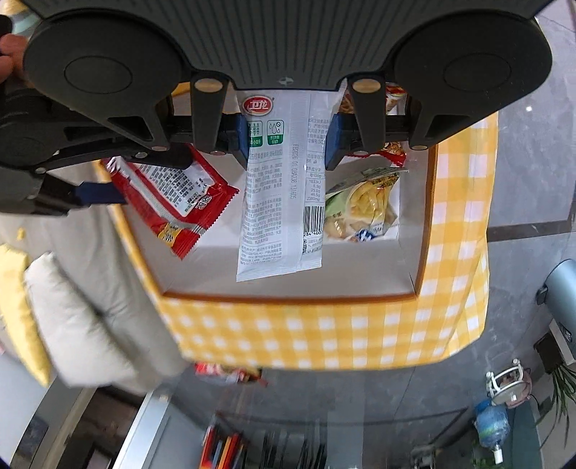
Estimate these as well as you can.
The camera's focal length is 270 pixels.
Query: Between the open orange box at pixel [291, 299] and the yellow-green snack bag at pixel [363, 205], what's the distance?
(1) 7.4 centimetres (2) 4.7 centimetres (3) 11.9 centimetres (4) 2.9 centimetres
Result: 3
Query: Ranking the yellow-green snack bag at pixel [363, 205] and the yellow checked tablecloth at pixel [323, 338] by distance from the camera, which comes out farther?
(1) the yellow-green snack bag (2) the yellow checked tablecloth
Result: 2
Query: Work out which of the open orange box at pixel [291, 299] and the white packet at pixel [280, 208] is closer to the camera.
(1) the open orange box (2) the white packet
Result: 2
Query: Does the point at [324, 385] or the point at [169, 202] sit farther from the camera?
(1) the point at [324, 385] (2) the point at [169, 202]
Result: 1
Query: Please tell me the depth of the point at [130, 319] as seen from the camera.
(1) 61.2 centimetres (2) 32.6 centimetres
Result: 1
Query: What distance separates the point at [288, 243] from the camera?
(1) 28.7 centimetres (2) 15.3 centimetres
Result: 2
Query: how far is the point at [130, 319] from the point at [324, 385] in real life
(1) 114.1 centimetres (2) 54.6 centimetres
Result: 1
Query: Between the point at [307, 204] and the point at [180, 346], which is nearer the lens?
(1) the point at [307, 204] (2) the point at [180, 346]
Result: 1
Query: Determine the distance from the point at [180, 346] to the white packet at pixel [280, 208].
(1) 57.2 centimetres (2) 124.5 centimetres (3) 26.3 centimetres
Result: 1
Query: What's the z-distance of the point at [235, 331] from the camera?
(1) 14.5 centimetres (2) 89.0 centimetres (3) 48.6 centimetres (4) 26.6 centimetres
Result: 3
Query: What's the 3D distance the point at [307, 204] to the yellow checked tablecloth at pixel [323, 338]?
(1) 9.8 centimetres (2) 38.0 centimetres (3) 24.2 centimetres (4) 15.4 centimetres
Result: 2
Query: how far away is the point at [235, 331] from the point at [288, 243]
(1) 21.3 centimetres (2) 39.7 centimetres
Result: 2
